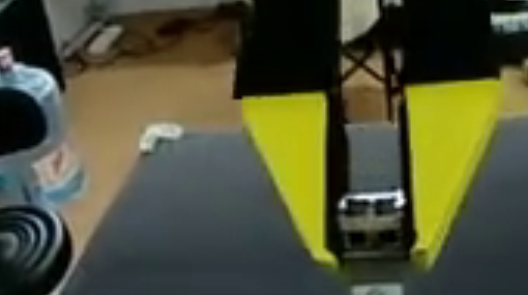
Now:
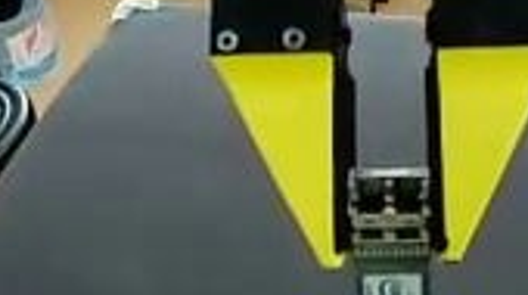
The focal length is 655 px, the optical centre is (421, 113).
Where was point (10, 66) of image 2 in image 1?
[39, 189]
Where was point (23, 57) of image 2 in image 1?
[51, 179]
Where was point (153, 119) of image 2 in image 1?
[190, 241]
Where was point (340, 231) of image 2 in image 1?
moved
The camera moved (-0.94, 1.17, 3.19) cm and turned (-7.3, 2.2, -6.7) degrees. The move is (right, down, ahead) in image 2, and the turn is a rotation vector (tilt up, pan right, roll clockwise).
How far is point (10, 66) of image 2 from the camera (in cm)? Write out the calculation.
In image 1: (39, 189)
Lens distortion: too large to triangulate
Depth by eye ~ 163.7 cm
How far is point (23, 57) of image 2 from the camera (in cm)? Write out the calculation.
In image 1: (51, 179)
Lens distortion: too large to triangulate
Depth by eye ~ 165.9 cm
